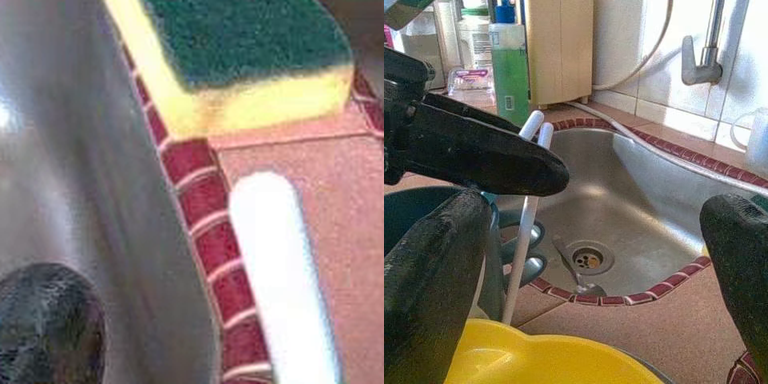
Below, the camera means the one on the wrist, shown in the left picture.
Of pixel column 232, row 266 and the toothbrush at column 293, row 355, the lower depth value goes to the toothbrush at column 293, row 355.
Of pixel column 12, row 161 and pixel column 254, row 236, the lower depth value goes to pixel column 254, row 236.
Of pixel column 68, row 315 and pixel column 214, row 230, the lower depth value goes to pixel column 68, row 315.
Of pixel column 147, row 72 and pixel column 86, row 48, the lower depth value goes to pixel column 147, row 72.
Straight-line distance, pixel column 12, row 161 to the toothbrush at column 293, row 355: 37.3 centimeters.
